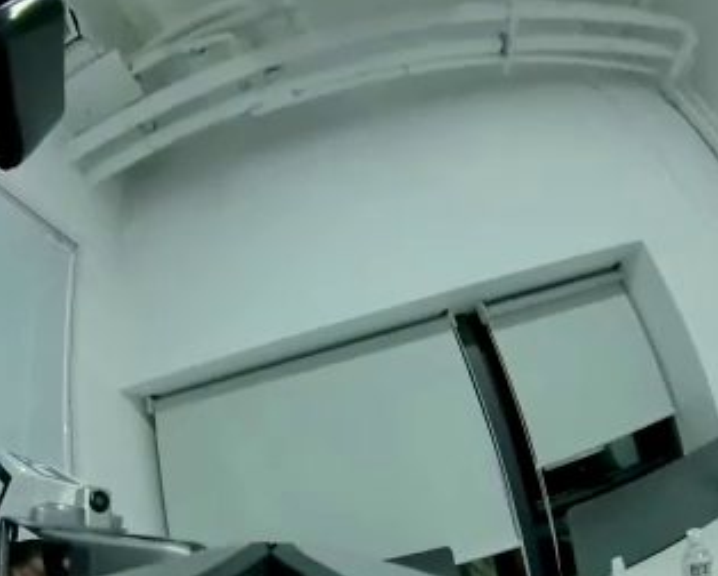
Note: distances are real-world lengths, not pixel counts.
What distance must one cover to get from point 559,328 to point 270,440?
1.173 m

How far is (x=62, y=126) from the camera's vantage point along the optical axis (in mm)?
1289

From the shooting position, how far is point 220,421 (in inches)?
45.63

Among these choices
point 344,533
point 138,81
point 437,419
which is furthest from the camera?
point 138,81

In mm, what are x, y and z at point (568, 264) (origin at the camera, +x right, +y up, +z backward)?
(775, 114, -1274)

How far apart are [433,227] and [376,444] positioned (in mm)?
813

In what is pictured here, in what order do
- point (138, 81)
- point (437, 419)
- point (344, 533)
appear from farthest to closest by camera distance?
point (138, 81)
point (437, 419)
point (344, 533)

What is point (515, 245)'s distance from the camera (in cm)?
128.1

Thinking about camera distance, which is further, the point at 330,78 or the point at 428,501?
the point at 330,78

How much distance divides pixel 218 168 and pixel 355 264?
0.913 meters

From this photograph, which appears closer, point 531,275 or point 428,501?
point 428,501

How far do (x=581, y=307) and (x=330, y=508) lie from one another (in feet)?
4.048

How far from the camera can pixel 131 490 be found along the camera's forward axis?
3.005ft

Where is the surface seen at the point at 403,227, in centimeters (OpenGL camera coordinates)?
(16.8, 22.8, -135.6)

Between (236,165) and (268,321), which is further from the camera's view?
(236,165)

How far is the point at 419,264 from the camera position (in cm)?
126.9

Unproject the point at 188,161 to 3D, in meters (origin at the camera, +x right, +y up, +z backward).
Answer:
(-0.857, 0.709, -1.704)

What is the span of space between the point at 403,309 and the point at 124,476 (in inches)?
46.23

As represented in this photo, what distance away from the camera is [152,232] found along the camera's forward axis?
4.876 ft

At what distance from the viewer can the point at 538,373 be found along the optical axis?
1229mm

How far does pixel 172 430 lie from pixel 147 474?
0.203 metres

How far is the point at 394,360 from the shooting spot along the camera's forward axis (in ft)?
4.097

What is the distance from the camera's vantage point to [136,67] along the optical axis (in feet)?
4.214
